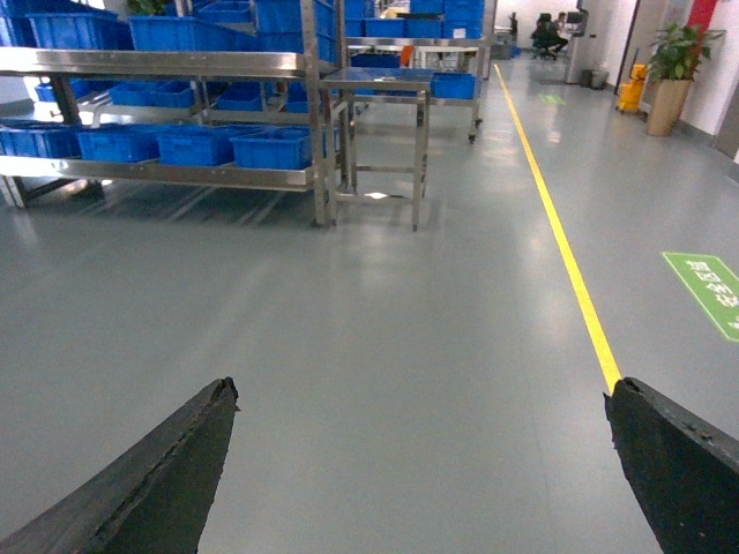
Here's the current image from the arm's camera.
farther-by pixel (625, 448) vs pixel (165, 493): 21 millimeters
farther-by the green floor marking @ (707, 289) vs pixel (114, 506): 1989 millimeters
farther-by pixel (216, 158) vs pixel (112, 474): 2416 millimeters
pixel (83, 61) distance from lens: 2263 millimeters
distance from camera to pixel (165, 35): 2177 millimeters
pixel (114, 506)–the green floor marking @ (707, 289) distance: 2489 millimeters
